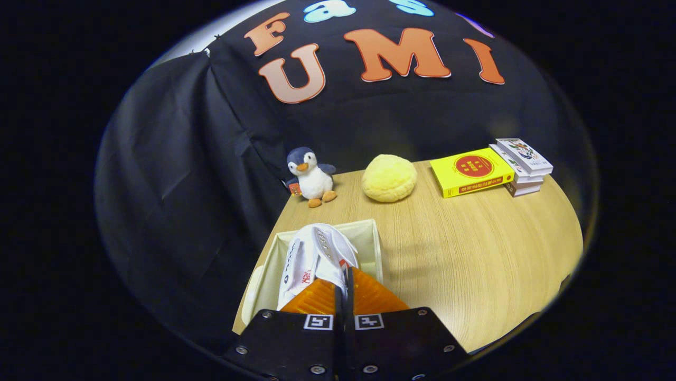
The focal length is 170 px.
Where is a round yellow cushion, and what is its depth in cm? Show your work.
Position in the image: (389, 178)
Opposite edges: (365, 169), (413, 189)
Size in pixels = sqrt((413 - 365)^2 + (189 - 169)^2) = 52 px
Actual size ≈ 15.3 cm
Depth = focal length * actual size / size in pixels = 170 * 15.3 / 52 = 50.0 cm
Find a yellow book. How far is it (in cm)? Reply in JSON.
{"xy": [471, 170], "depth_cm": 43.7}
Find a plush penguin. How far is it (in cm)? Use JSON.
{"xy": [312, 177], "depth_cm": 56.8}
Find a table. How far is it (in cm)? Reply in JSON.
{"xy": [475, 254], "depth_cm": 29.6}
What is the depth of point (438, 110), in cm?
51.1
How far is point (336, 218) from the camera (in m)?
0.542
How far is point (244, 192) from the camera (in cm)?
81.4
